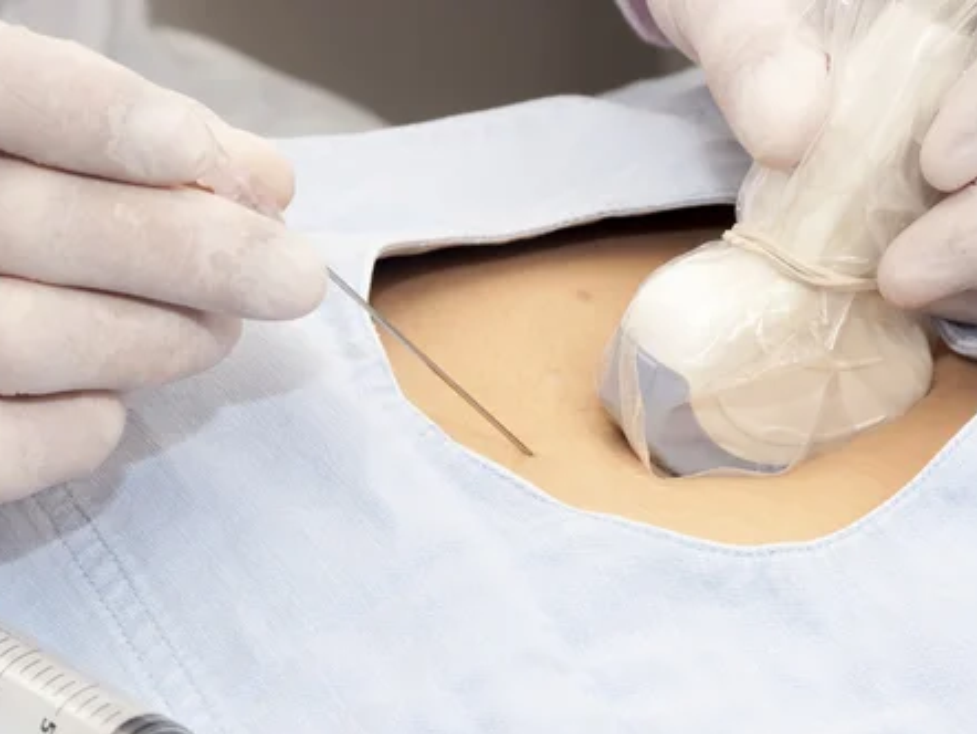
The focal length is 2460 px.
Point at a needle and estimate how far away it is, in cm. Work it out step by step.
Location: (429, 363)
Edges: (330, 273), (533, 456)
Size in pixels = sqrt((533 - 330)**2 + (456 - 273)**2) = 273 px
Real size ~ 5.0 cm
Distance from the camera = focal length * real size / size in pixels = 2460 * 5.0 / 273 = 45.1 cm
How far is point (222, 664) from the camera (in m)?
0.399
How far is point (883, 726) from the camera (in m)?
0.398
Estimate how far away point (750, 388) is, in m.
0.442
